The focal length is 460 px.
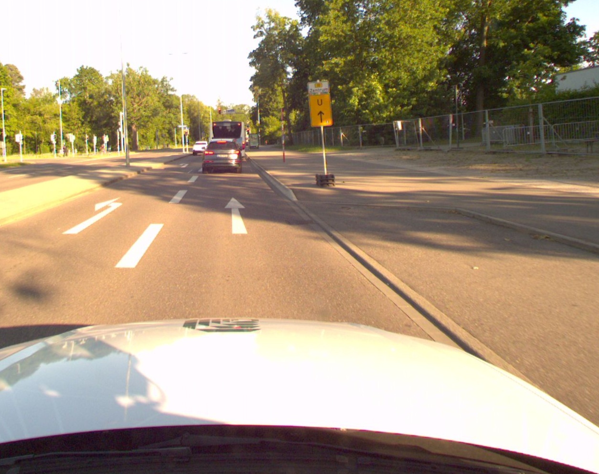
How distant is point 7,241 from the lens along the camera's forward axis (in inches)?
262

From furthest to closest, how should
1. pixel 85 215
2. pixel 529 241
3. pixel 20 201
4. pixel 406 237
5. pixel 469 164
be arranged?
pixel 469 164
pixel 20 201
pixel 85 215
pixel 406 237
pixel 529 241

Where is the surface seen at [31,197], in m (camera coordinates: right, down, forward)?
(-6.89, -0.90, 11.01)

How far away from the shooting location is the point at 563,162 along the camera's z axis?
15624mm

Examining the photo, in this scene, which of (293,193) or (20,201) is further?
(293,193)

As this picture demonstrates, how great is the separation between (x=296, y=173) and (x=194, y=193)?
5.66m

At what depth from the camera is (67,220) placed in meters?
8.52

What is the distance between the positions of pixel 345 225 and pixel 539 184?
5.46 m

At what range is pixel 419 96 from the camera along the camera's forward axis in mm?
40932

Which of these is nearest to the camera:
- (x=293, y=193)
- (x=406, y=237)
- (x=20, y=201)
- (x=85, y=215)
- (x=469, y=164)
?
(x=406, y=237)

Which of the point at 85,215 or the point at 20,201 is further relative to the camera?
the point at 20,201

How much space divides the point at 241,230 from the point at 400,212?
10.6 feet

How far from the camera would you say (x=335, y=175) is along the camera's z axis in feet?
52.8

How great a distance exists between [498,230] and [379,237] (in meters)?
1.64

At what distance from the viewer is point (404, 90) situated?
42.0 metres

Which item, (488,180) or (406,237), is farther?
(488,180)

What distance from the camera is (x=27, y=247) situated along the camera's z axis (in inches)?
250

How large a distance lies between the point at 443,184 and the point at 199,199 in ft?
20.1

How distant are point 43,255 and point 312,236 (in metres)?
4.08

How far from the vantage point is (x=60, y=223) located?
327 inches

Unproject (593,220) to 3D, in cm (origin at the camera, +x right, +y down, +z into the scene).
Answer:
(398, -32, 736)

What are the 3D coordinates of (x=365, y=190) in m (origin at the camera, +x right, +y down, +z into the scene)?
(1.62, -1.24, 12.40)

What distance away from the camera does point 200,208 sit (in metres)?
10.4
